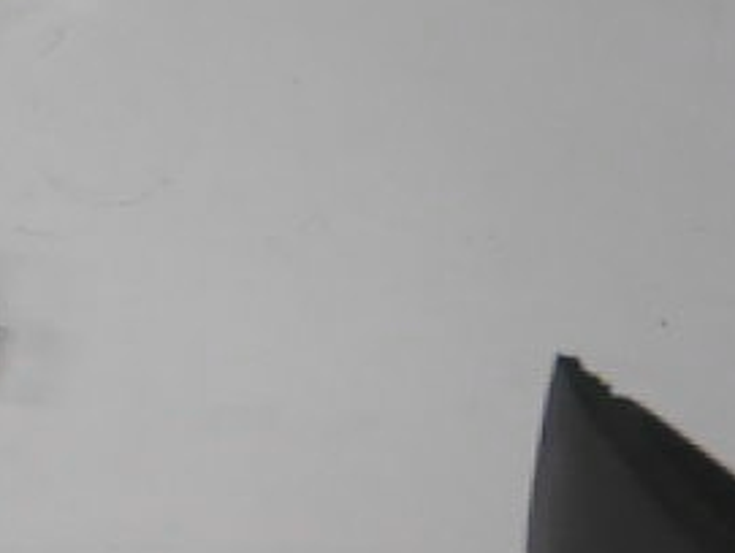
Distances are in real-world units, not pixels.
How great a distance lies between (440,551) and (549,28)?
160 mm

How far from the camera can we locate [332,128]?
1.286 feet

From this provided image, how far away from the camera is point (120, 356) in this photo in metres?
0.365

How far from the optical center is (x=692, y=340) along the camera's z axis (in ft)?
1.247

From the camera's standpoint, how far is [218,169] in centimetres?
38.5

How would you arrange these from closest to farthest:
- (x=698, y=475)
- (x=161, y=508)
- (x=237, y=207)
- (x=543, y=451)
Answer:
(x=698, y=475) → (x=543, y=451) → (x=161, y=508) → (x=237, y=207)

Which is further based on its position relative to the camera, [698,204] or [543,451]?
[698,204]

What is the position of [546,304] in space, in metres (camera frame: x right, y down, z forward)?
(0.050, 0.008, 0.380)

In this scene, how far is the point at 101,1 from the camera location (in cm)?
39.9

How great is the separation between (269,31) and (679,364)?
0.153 metres

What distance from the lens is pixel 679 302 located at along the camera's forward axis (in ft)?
1.257

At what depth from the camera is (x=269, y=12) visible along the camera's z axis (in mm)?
403

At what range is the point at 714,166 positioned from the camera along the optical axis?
0.397 meters

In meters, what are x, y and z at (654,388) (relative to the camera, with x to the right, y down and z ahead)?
(0.078, 0.030, 0.375)

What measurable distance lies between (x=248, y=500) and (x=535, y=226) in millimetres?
113

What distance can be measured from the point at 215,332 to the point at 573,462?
25.9cm

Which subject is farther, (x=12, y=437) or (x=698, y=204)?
(x=698, y=204)

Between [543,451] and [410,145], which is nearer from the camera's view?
[543,451]

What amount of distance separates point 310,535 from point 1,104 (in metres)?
0.154

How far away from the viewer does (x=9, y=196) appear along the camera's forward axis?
377 mm

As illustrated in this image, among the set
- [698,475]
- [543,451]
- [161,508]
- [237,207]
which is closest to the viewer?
[698,475]

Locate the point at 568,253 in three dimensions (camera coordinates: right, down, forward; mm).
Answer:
(57, -7, 385)

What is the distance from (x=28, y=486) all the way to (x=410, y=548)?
102mm
